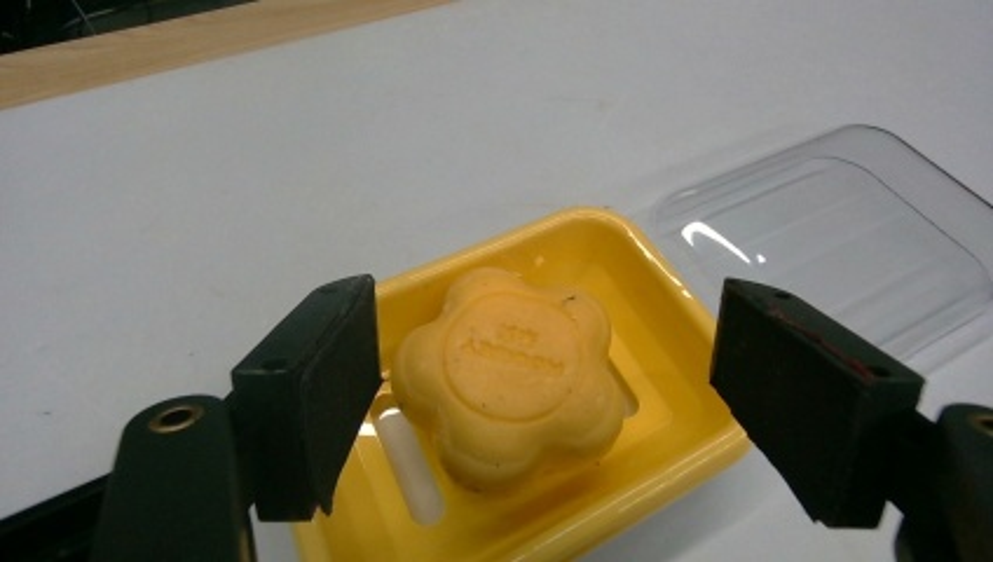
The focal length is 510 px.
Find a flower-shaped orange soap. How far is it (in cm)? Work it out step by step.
Location: (509, 375)
Endpoints: (402, 406), (609, 339)
Apparent size = √((609 - 402)² + (406 - 339)²) = 218 px
True size ≈ 6.0 cm
Depth = focal length × true size / apparent size = 510 × 6.0 / 218 = 14.0 cm
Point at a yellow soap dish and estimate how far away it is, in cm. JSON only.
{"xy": [656, 291], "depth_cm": 16.5}
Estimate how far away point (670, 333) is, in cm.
16.4
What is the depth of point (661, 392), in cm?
16.7
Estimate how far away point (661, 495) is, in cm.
12.8
